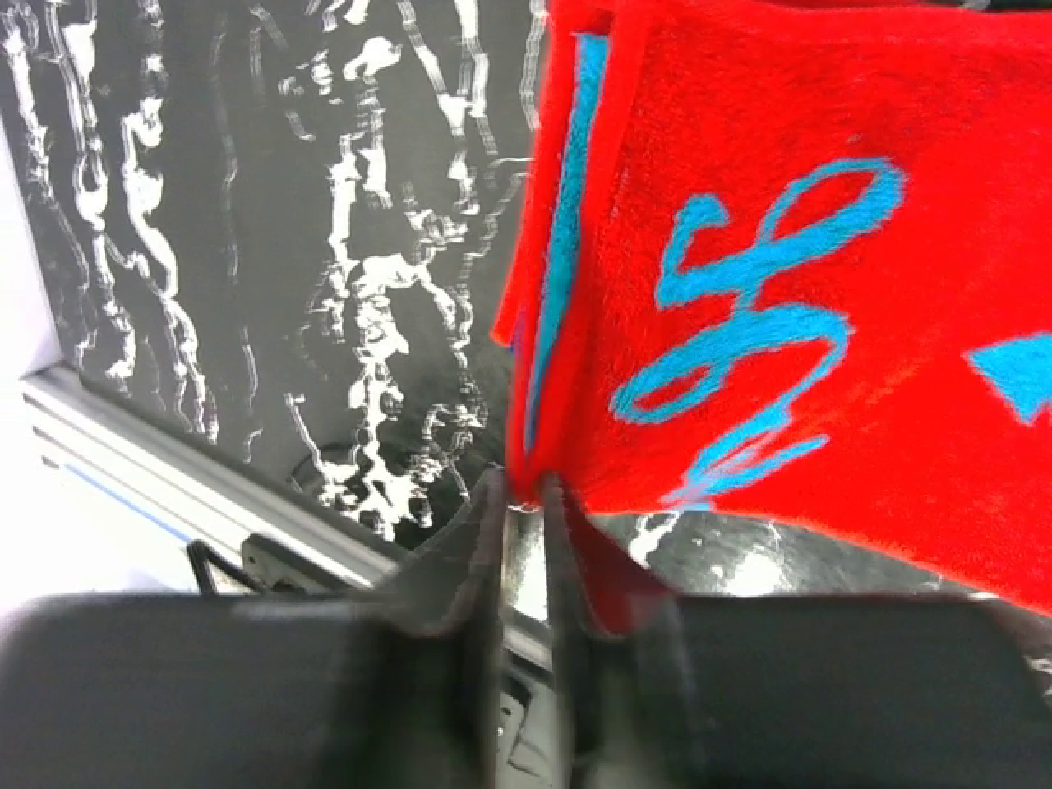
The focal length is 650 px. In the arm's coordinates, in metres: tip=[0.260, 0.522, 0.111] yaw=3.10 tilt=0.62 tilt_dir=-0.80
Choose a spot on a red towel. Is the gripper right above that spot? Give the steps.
Red towel: pixel (776, 311)
Going straight down, the gripper lands at: (552, 455)
Offset right in the picture ≈ 0.042 m
Offset up in the picture ≈ 0.027 m
Picture right, in the arm's axes = (cos(yaw), sin(yaw)) = (cos(3.10), sin(3.10)) = (-0.999, 0.042)
Picture up, in the arm's axes = (-sin(yaw), cos(yaw)) = (-0.042, -0.999)
Move = offset right × picture right + offset up × picture up = 0.042 × (-0.999, 0.042) + 0.027 × (-0.042, -0.999) = (-0.043, -0.025) m
Goal = tip + move = (0.260, 0.522) + (-0.043, -0.025) = (0.217, 0.497) m
Distance to move = √((-0.043)² + (-0.025)²) = 0.050 m
Lined up (within 0.02 m)? 0.050 ≥ 0.02, so no
